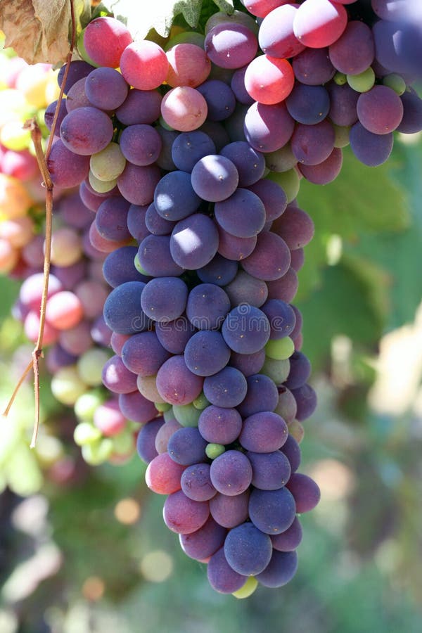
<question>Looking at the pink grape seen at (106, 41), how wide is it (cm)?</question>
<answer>~1.6cm</answer>
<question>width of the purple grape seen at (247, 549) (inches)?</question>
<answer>~0.6in</answer>
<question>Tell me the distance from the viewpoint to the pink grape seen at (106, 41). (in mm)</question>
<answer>~361mm</answer>
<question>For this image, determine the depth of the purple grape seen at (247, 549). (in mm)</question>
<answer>~355mm</answer>
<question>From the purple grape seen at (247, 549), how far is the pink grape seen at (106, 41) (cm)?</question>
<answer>~17.4cm</answer>
